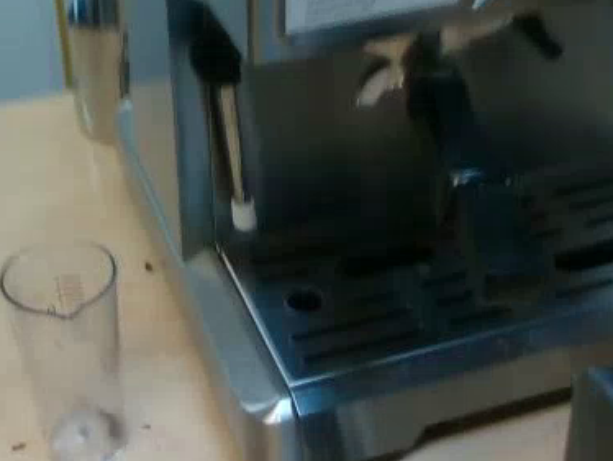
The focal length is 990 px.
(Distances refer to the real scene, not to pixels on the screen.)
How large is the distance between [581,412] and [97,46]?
61.5cm

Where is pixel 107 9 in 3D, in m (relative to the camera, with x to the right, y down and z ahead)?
(-0.143, -0.160, 0.710)

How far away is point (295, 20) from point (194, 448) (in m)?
0.24

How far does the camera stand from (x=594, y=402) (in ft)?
0.37

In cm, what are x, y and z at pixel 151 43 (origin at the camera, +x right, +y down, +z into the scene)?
(-8.1, -9.8, 51.4)

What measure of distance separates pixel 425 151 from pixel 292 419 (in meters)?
0.14

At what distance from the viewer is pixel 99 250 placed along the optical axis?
17.75 inches

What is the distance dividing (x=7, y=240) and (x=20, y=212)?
30mm

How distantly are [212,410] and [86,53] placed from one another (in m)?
0.30

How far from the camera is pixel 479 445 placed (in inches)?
20.21

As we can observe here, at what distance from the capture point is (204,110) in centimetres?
49.6

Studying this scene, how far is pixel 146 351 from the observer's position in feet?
1.82

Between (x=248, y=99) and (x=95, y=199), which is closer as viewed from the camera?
(x=248, y=99)

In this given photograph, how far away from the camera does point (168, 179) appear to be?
0.54m

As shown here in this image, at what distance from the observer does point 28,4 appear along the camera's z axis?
1.08 metres

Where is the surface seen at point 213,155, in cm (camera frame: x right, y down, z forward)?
(-4.8, -3.9, 51.0)

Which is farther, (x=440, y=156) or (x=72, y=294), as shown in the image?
(x=72, y=294)

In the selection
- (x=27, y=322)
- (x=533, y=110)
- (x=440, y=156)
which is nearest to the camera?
(x=440, y=156)

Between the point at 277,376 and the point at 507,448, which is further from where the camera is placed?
the point at 507,448

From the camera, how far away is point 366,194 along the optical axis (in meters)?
0.56

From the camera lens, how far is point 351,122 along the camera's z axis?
52.1 centimetres

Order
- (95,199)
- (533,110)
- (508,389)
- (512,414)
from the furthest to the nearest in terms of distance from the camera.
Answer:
(95,199) > (533,110) > (512,414) > (508,389)

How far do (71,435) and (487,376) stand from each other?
202 millimetres
